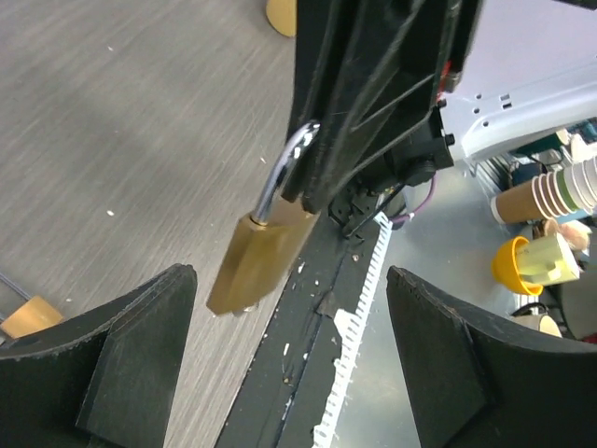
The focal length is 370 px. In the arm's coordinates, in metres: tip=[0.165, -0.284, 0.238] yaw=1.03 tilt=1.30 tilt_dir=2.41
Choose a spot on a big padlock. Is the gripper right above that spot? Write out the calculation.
Big padlock: at (270, 235)
Spot straight below the gripper: (265, 280)
Offset right in the image: about -0.008 m
Offset up in the image: about 0.015 m
Image right, in the arm's axes = (cos(yaw), sin(yaw)) = (cos(1.03), sin(1.03)) = (0.515, 0.857)
Image up, in the arm's axes = (-sin(yaw), cos(yaw)) = (-0.857, 0.515)
Move = offset right * image right + offset up * image up = -0.008 * (0.515, 0.857) + 0.015 * (-0.857, 0.515) = (-0.017, 0.001) m
New position = tip + move = (0.165, -0.284) + (-0.017, 0.001) = (0.148, -0.283) m
Distance to move = sqrt((-0.017)^2 + 0.001^2) = 0.017 m
Lined up (within 0.02 m)? 0.017 < 0.02, so yes
